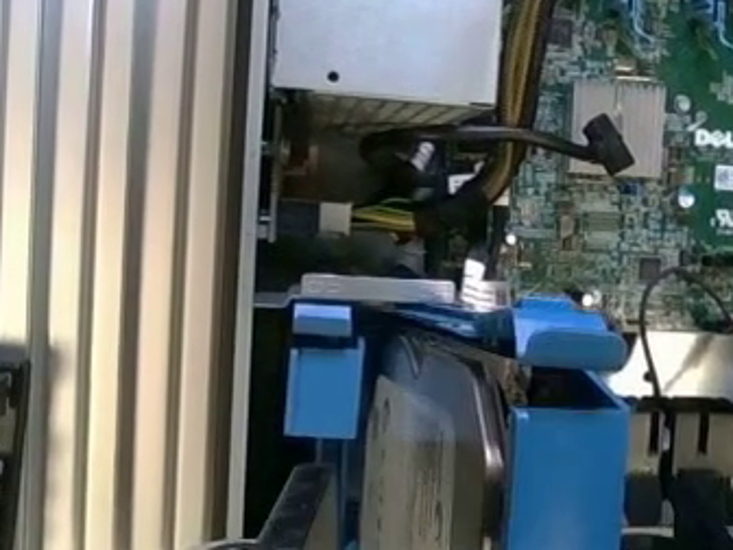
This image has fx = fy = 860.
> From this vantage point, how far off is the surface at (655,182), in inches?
15.7 inches
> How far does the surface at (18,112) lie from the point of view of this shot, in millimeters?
398 millimeters
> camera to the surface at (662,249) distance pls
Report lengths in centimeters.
40.2 centimeters
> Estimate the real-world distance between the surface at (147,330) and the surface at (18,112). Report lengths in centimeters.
11.4 centimeters
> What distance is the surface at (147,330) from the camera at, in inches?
16.2 inches
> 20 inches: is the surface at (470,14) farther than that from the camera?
nope
